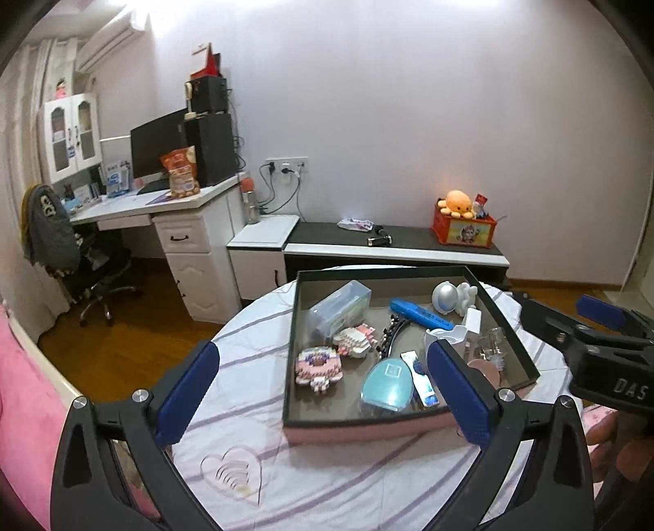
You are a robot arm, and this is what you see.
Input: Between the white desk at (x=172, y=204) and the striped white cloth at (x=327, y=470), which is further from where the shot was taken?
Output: white desk
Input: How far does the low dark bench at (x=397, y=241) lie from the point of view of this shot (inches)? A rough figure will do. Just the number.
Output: 49
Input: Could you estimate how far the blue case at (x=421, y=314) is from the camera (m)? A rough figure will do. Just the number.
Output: 0.34
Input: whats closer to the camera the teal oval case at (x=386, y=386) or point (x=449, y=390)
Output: point (x=449, y=390)
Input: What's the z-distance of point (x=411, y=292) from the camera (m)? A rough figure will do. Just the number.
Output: 0.39
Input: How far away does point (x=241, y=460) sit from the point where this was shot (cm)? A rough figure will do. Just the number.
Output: 19
